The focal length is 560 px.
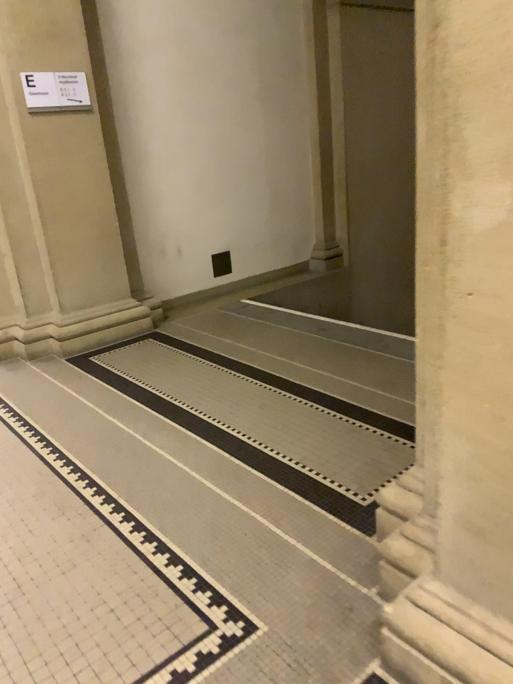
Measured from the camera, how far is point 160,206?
455 centimetres

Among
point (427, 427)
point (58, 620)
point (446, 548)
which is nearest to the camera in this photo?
point (446, 548)

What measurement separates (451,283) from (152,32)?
400cm

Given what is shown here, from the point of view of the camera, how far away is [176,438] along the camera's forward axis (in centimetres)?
266

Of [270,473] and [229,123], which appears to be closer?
[270,473]

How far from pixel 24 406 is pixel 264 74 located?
11.5 ft

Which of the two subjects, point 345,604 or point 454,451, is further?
point 345,604

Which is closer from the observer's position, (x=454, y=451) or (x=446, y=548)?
(x=454, y=451)

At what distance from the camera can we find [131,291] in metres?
4.43

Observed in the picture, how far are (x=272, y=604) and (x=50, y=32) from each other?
3.55 meters

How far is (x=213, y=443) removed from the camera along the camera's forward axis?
258 centimetres

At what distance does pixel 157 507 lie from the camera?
215 cm

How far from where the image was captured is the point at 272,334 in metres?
3.94

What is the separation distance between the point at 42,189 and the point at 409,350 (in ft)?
8.42

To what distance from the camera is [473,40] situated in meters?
0.93

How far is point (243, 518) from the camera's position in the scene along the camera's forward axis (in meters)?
2.04

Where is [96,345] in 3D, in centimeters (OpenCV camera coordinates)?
(-113, 7, 400)

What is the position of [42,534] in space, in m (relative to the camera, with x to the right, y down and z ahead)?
(-0.77, 0.73, 2.06)

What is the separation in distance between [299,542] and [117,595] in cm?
60

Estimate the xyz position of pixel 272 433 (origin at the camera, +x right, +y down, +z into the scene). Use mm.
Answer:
(80, 455, 2609)

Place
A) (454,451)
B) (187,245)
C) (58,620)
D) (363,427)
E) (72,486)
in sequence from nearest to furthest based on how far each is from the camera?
1. (454,451)
2. (58,620)
3. (72,486)
4. (363,427)
5. (187,245)

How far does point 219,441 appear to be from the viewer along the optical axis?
102 inches

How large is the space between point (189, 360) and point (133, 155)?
5.86 ft
